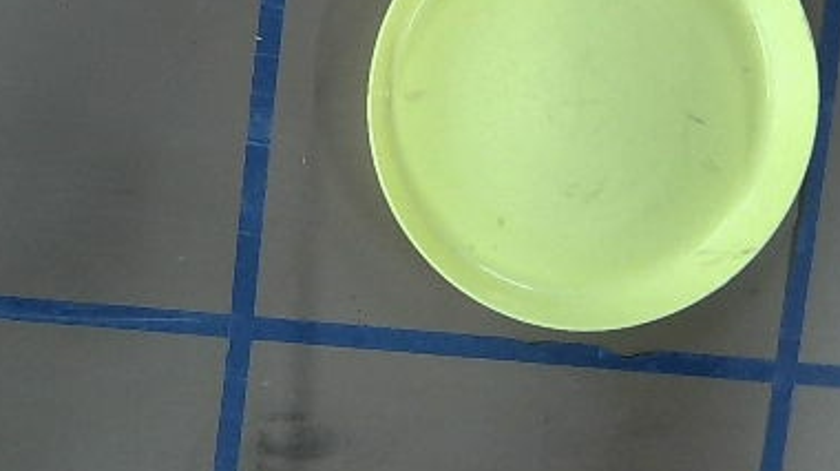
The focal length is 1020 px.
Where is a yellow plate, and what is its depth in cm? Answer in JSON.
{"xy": [593, 93], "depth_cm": 42.0}
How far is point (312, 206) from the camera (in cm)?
42.1
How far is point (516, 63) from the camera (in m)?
0.417
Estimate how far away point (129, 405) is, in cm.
42.4
